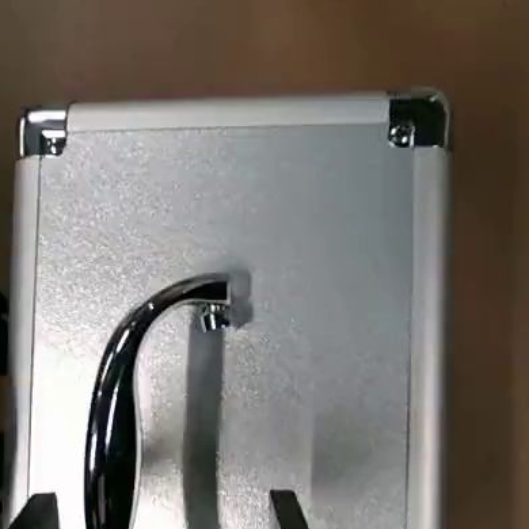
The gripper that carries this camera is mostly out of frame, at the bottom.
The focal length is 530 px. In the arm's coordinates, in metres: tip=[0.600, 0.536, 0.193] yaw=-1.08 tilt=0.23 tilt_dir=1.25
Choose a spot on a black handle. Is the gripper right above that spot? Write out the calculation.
Black handle: at (113, 456)
Spot straight below the gripper: (182, 486)
Offset right in the picture ≈ -0.018 m
Offset up in the picture ≈ 0.014 m
Picture right, in the arm's axes = (cos(yaw), sin(yaw)) = (cos(-1.08), sin(-1.08)) = (0.471, -0.882)
Picture up, in the arm's axes = (-sin(yaw), cos(yaw)) = (0.882, 0.471)
Move = offset right × picture right + offset up × picture up = -0.018 × (0.471, -0.882) + 0.014 × (0.882, 0.471) = (0.004, 0.022) m
Goal = tip + move = (0.600, 0.536) + (0.004, 0.022) = (0.604, 0.558) m
Length of the move = √(0.004² + 0.022²) = 0.022 m
Lined up (within 0.02 m)? 0.022 ≥ 0.02, so no
